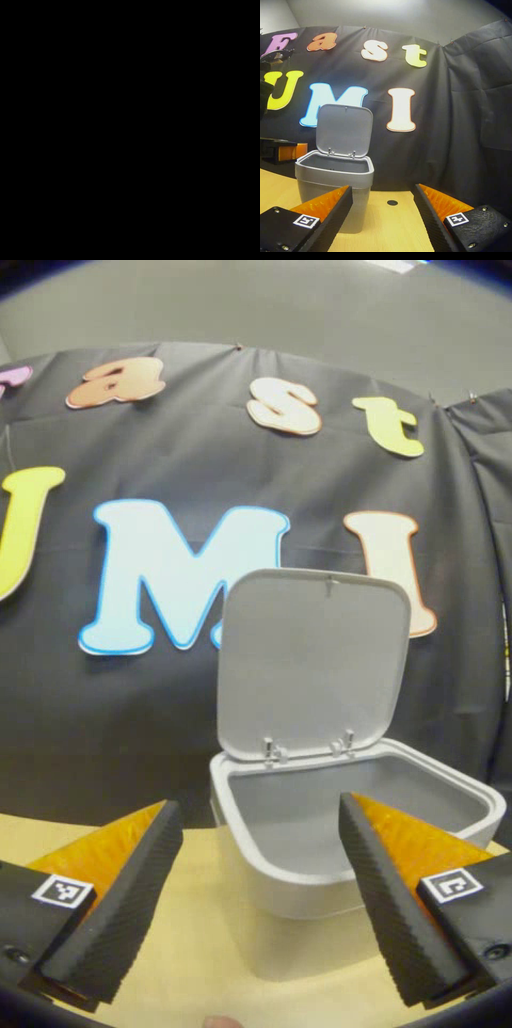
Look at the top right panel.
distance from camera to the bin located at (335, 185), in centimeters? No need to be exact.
26cm.

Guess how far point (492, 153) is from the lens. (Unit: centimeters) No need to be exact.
57cm.

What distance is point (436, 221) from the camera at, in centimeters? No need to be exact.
7cm.

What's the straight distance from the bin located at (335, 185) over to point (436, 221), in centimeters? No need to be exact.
26cm.

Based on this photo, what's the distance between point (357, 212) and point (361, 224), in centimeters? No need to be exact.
7cm.

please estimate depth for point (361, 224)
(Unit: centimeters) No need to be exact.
30cm.

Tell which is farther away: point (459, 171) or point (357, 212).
Point (459, 171).

